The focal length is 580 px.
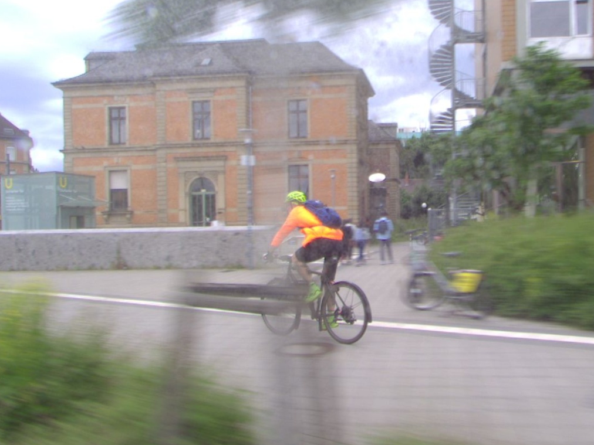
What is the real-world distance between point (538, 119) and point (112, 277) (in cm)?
1201

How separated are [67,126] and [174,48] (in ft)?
138

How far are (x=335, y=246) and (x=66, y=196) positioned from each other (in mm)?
28160

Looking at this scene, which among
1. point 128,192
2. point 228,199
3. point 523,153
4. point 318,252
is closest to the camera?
point 318,252

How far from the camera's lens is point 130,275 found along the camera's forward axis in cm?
1754

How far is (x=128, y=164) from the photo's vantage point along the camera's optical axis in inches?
1597

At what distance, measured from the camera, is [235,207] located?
37.9 metres

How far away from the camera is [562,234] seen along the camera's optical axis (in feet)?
26.3

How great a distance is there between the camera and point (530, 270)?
808 centimetres

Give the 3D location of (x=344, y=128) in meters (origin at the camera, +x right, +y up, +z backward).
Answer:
(3.10, 5.78, -36.92)

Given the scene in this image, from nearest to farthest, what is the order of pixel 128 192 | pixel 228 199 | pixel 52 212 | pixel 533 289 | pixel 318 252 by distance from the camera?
pixel 318 252, pixel 533 289, pixel 52 212, pixel 228 199, pixel 128 192

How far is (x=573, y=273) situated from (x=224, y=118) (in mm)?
32759

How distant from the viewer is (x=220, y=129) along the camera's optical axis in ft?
125

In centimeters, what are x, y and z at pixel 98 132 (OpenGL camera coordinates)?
(-1311, 581, -4117)

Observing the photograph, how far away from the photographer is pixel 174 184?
128ft

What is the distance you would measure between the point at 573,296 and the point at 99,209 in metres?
37.8

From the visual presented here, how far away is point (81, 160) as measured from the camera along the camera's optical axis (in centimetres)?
4142

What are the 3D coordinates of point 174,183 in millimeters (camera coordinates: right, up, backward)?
(-7828, 2443, -38949)

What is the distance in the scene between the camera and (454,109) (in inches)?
1220

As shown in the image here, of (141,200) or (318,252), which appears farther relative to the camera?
(141,200)

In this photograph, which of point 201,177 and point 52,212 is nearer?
point 52,212

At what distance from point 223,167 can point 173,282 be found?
23615 mm

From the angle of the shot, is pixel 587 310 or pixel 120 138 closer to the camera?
pixel 587 310
